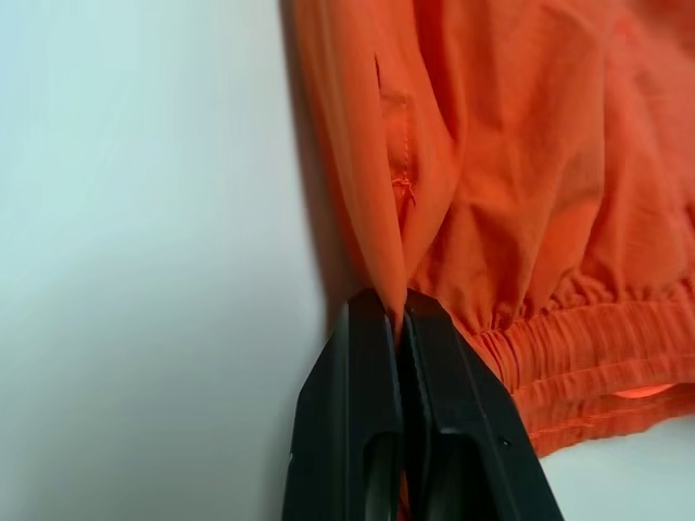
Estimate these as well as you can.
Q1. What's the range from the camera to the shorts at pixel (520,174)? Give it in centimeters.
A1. ~10.6 centimeters

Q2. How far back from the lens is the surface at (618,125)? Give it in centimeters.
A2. ~12.4 centimeters

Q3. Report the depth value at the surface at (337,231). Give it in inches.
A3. ~3.8 inches

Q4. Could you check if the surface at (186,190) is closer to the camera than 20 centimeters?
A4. yep

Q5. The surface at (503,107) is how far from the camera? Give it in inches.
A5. ~4.3 inches

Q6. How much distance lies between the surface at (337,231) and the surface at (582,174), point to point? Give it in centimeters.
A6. ~6.7 centimeters

